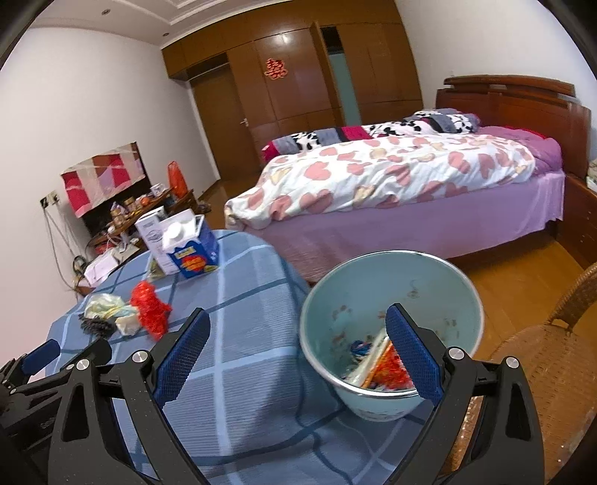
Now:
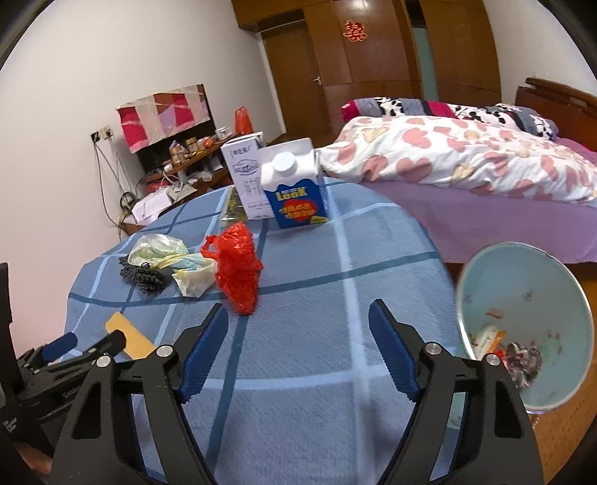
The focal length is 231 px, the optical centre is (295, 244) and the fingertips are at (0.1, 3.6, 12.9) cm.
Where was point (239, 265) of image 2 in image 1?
[147, 308]
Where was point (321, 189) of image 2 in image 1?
[204, 246]
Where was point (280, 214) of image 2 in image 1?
[182, 268]
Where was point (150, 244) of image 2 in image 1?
[98, 302]
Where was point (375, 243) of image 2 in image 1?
[242, 279]
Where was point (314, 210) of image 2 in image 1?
[205, 261]
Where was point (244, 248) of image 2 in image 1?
[147, 296]
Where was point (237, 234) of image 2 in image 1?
[142, 288]
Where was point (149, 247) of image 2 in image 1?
[97, 303]
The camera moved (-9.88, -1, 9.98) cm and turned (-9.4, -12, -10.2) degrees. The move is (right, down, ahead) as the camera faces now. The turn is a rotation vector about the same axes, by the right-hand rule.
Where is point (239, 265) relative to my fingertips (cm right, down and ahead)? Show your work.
Same point in image 1: (147, 308)
Lens distortion: too large to triangulate
Depth ~ 19.9 cm
Right of the camera = (x - centre x) * depth / focal length = (239 - 295) * 19.9 / 231 = -4.8 cm
Down from the camera = (y - centre y) * depth / focal length = (265 - 244) * 19.9 / 231 = 1.8 cm
From the fingertips = (right, down, depth) - fingertips = (-4.8, 1.8, 19.9) - (0.1, 3.6, 12.9) = (-4.9, -1.8, 7.0) cm
Between the fingers? no
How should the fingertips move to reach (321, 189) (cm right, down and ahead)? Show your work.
Same point in image 1: (204, 246)
Lens distortion: too large to triangulate
Depth ~ 28.5 cm
Right of the camera ~ 3.2 cm
Down from the camera ~ -7.0 cm
From the fingertips = (right, down, depth) - fingertips = (3.2, -7.0, 28.5) - (0.1, 3.6, 12.9) = (3.1, -10.6, 15.6) cm
Between the fingers? no
